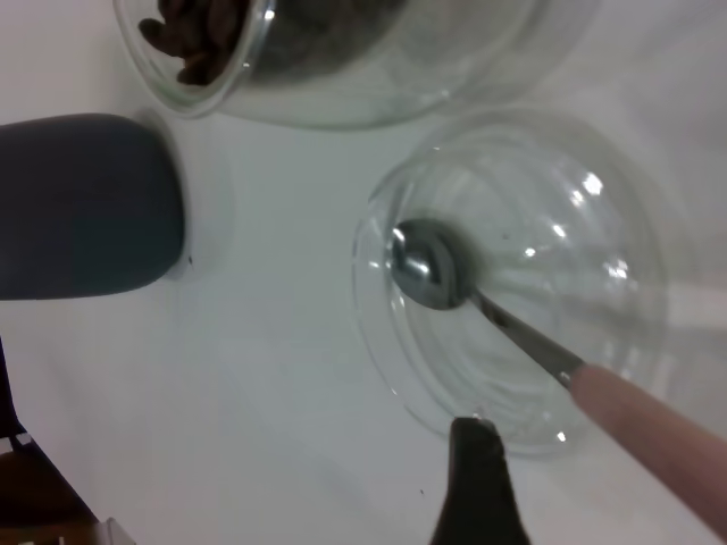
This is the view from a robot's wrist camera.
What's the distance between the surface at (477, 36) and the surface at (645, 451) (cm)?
Straight line: 11.4 cm.
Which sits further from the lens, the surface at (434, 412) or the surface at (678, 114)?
The surface at (434, 412).
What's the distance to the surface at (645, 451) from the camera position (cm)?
12.4 cm.
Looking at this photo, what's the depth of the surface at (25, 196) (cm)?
The camera is 30.5 cm from the surface at (25, 196).
